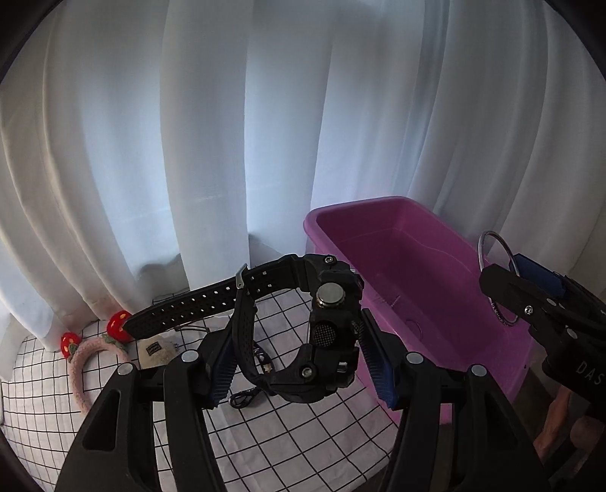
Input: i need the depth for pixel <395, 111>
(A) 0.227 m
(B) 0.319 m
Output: B
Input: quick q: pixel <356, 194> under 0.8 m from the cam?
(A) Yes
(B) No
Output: A
